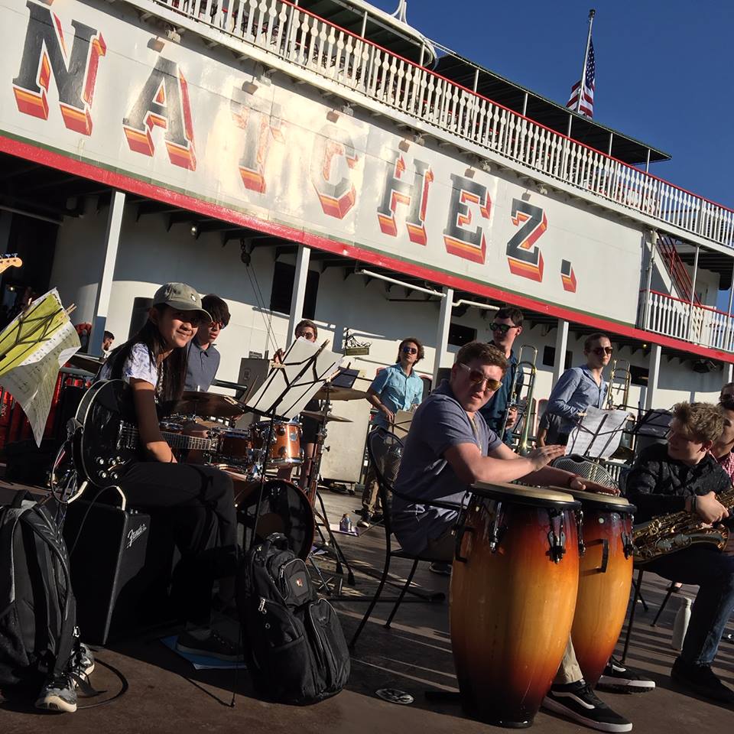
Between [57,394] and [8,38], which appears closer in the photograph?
[57,394]

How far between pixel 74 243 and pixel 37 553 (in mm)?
12186

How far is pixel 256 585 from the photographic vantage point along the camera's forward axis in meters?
3.33

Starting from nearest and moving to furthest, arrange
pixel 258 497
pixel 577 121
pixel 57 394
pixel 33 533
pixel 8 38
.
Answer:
1. pixel 33 533
2. pixel 258 497
3. pixel 57 394
4. pixel 8 38
5. pixel 577 121

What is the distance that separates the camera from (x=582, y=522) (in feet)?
12.7

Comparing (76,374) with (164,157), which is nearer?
(76,374)

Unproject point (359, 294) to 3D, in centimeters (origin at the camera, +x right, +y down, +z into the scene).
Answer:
(-16, -155, 1742)

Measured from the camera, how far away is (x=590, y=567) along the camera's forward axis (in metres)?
3.84

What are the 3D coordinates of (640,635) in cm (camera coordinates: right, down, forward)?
(184, 181, 545)

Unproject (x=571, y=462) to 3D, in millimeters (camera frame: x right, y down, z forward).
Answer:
(1523, 709, 6031)

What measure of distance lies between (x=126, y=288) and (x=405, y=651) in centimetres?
1119

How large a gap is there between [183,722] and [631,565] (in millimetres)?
2232

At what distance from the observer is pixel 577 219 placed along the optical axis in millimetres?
19109

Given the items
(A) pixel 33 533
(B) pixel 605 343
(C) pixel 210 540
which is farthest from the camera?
(B) pixel 605 343

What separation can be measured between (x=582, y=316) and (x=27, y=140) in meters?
12.8

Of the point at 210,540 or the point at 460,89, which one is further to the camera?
the point at 460,89

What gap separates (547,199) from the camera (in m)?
18.5

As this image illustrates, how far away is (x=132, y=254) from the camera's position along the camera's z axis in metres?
14.2

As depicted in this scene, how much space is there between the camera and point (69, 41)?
11.9m

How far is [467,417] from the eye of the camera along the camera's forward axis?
407 centimetres

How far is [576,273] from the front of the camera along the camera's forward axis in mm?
19250

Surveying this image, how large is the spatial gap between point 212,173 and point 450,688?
11263 millimetres

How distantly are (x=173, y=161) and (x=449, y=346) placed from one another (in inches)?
323
